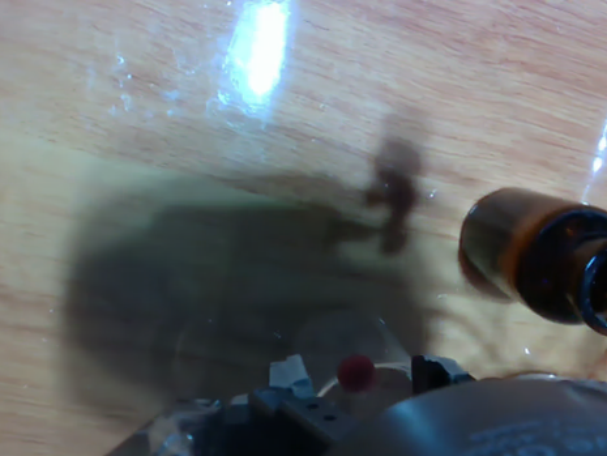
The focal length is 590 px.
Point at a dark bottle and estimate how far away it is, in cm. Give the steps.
Pixel: (548, 246)
Edge pixels: (549, 317), (581, 204)
Apparent size = √((581 - 549)² + (317 - 204)²) = 117 px
Physical size ≈ 5.2 cm
Distance from the camera = focal length · physical size / apparent size = 590 · 5.2 / 117 = 26.2 cm
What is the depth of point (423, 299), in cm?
34.1
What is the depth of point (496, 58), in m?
0.32
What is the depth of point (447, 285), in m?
0.34
